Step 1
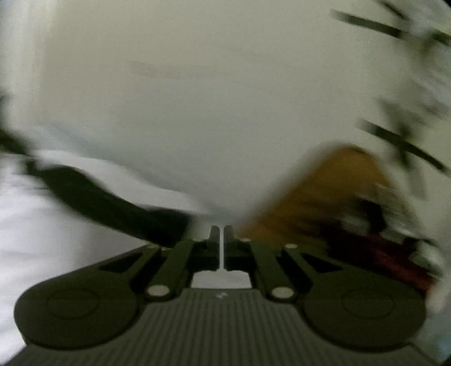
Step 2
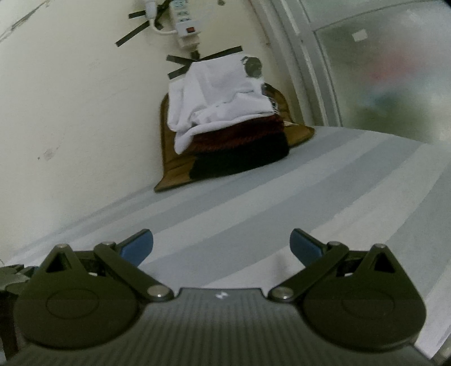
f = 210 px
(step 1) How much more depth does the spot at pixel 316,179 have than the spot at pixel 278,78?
The spot at pixel 316,179 is 38 millimetres farther back.

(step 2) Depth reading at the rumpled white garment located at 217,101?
I'd estimate 261 millimetres.

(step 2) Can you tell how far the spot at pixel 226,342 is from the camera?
I'd say 40 millimetres.

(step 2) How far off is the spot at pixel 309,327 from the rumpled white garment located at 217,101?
About 269 millimetres apart.

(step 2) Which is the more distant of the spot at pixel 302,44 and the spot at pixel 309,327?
The spot at pixel 302,44 is farther.

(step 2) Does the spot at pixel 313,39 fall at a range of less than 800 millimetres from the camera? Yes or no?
Yes

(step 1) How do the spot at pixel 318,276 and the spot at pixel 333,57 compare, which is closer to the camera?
The spot at pixel 318,276 is closest.

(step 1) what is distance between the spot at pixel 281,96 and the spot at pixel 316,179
Approximately 126 millimetres.

